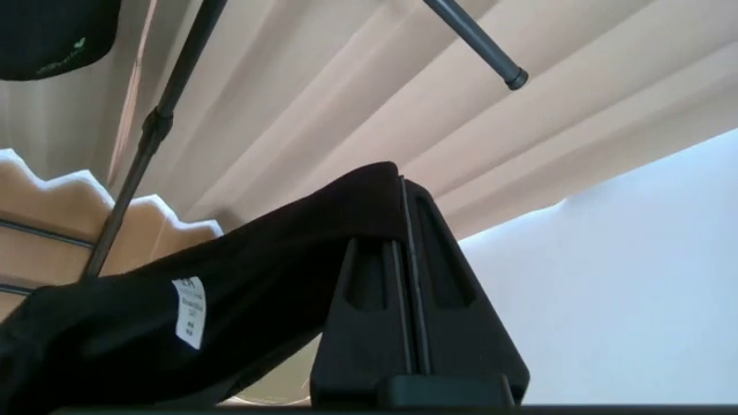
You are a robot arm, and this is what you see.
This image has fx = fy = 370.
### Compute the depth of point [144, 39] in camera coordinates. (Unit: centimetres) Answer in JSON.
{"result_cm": 67.6}

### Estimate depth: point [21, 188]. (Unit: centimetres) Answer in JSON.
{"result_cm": 98.3}

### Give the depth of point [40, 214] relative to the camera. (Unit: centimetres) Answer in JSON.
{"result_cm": 99.0}

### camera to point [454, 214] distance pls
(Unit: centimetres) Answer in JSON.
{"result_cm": 105.6}

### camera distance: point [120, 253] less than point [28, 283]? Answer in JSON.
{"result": false}

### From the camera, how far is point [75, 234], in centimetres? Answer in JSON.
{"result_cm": 102.2}

